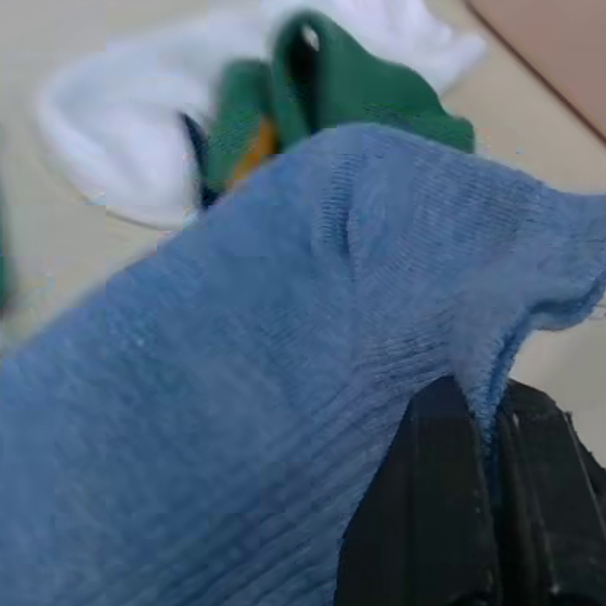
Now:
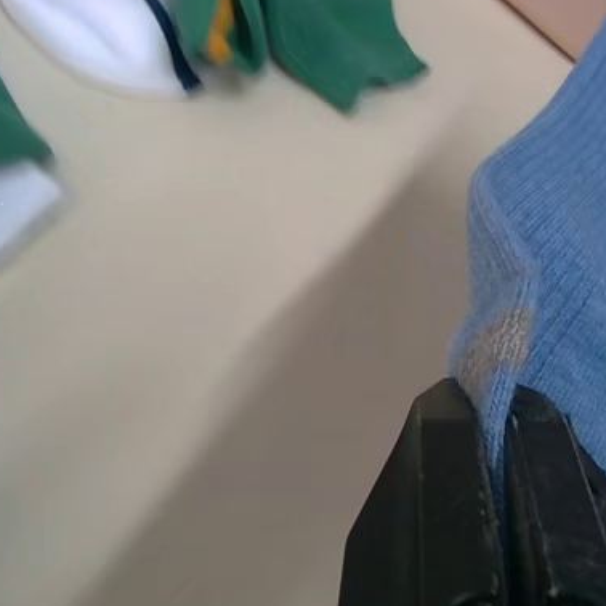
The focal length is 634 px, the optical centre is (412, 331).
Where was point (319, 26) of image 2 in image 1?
hidden
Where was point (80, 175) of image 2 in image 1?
[46, 319]
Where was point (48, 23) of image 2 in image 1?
[70, 148]
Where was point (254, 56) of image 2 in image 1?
hidden
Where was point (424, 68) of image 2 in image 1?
hidden
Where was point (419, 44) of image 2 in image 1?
hidden
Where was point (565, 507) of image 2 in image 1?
on the gripper
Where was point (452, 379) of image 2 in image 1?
on the gripper
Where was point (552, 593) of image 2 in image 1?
on the gripper
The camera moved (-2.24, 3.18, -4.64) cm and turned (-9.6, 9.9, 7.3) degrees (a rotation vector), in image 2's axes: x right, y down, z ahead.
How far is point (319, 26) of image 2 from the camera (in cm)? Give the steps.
Match in image 1: hidden, so can't triangulate
Depth by eye ≈ 26.3 cm
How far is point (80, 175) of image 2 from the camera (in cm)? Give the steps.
Match in image 1: (46, 319)
Lens distortion: small
Without the rotation = (46, 319) rotated by (9.6, -9.9, -7.3) degrees = (-129, 264)
Disparity in x = -129 - 80 = -209 px
Pixels from centre = -129 - 412 = -541 px
Depth = (focal length · move right - pixels from centre · move ahead) / disparity = (634 · (-2.24) - (-541) · (-4.64)) / (-209) = (-1420.16 - 2510.24) / (-209) = -3930.4 / (-209) = 18.8 cm
